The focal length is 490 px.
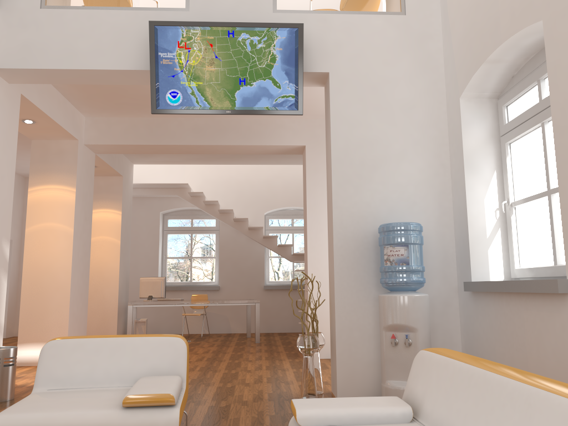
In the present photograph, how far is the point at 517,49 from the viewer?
3717 mm

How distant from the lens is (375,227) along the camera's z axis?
449 centimetres

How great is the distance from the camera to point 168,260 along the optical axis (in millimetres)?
12742

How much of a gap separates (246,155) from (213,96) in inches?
181

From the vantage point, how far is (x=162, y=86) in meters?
4.47

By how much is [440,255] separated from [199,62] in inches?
110

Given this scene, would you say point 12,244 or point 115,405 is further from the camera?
point 12,244

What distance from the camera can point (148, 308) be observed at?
10.5 metres

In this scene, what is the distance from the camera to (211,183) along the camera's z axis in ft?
36.0

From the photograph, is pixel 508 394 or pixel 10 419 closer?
pixel 508 394

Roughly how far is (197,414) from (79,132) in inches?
178

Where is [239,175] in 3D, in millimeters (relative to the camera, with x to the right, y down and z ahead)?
(-988, -839, 11026)

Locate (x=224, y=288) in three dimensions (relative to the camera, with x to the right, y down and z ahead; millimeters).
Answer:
(-1278, 1626, 10645)

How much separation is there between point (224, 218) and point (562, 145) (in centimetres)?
785

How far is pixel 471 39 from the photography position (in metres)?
4.15

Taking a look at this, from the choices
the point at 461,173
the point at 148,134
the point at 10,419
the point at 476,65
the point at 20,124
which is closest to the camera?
the point at 10,419

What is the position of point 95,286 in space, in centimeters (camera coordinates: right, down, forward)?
(-331, 129, 865)

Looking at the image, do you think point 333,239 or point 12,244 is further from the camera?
point 12,244

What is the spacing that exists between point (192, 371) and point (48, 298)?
88.1 inches

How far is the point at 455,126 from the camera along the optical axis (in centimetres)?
448

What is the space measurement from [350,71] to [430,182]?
51.0 inches

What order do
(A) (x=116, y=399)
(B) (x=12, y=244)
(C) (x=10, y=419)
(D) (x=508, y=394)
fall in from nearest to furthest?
(D) (x=508, y=394) → (C) (x=10, y=419) → (A) (x=116, y=399) → (B) (x=12, y=244)

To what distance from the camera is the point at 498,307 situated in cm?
368
